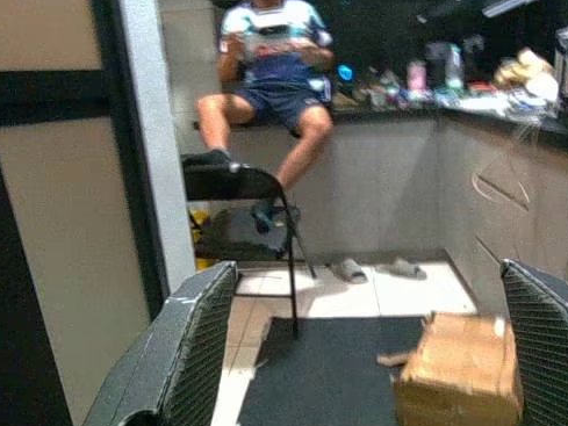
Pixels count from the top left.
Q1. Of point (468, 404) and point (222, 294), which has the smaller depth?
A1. point (222, 294)

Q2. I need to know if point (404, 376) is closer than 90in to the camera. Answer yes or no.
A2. Yes.

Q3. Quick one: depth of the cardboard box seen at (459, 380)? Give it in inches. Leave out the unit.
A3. 44.1

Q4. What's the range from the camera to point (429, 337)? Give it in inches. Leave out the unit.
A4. 50.9

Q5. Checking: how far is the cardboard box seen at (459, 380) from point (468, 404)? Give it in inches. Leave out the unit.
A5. 2.3

